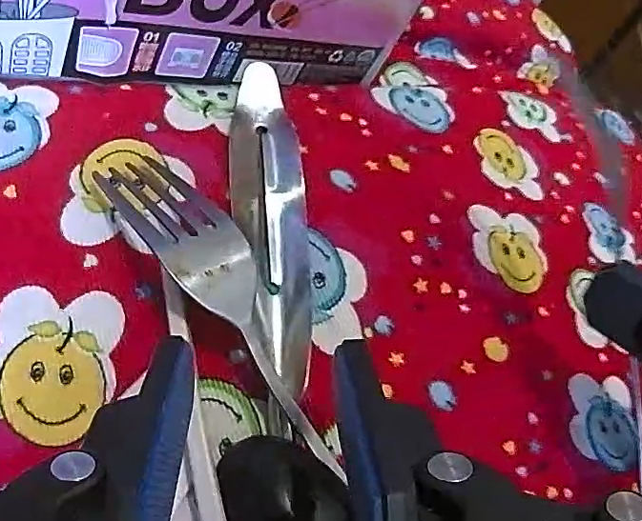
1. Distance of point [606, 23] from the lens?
Close to 1.10 m.
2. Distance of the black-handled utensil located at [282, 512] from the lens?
Close to 0.12 m.
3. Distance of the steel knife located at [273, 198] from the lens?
Close to 0.17 m.
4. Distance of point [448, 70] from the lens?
Close to 0.29 m.
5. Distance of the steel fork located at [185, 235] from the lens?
Close to 0.14 m.
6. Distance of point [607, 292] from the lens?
Close to 0.15 m.
